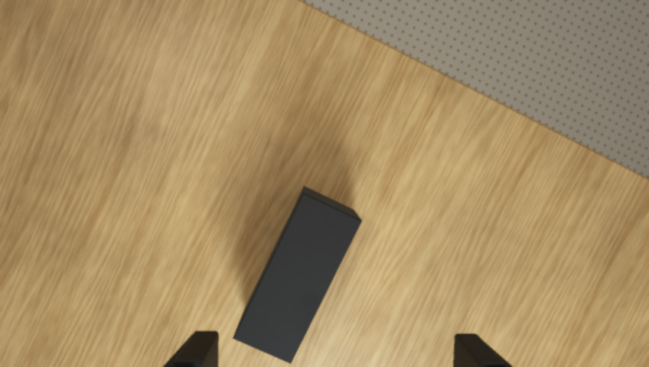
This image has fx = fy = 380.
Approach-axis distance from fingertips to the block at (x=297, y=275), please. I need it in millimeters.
99mm
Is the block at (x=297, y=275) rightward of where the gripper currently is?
No
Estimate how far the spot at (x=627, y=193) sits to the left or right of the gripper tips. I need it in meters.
0.221m to the right
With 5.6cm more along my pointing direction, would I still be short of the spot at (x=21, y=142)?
Yes
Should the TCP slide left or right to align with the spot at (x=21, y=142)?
Left
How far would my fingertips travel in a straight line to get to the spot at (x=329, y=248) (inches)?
3.9in
